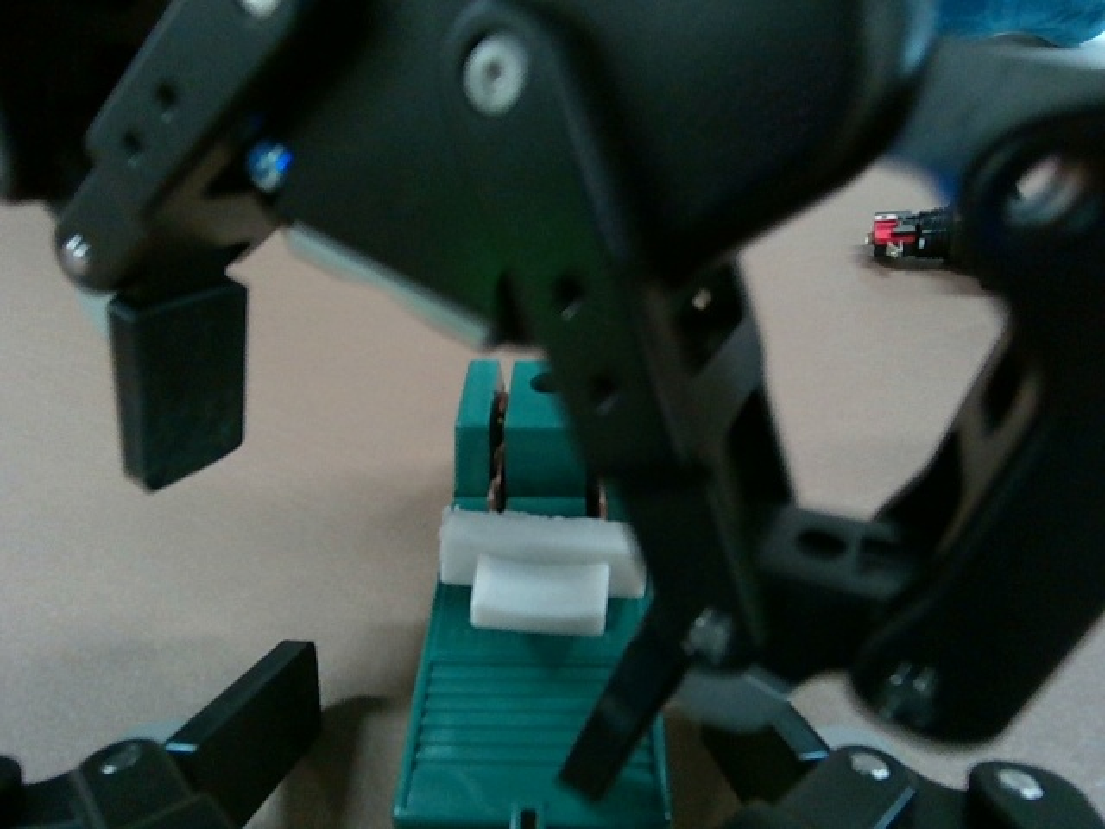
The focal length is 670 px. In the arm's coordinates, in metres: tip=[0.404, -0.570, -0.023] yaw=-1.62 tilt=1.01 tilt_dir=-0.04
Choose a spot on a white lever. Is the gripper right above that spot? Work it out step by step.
White lever: at (537, 575)
Spot straight below the gripper: (515, 675)
Offset right in the picture ≈ 0.009 m
Offset up in the picture ≈ -0.017 m (as if seen from straight overhead; perspective puts the point's pixel above the landing spot)
Picture right, in the arm's axes = (cos(yaw), sin(yaw)) = (cos(-1.62), sin(-1.62)) = (-0.049, -0.999)
Picture up, in the arm's axes = (-sin(yaw), cos(yaw)) = (0.999, -0.049)
Move = offset right × picture right + offset up × picture up = 0.009 × (-0.049, -0.999) + (-0.017) × (0.999, -0.049) = (-0.017, -0.008) m
New position = tip + move = (0.404, -0.570) + (-0.017, -0.008) = (0.387, -0.578) m
Distance to move = √((-0.017)² + (-0.008)²) = 0.019 m
Lined up (within 0.02 m)? 0.019 < 0.02, so yes
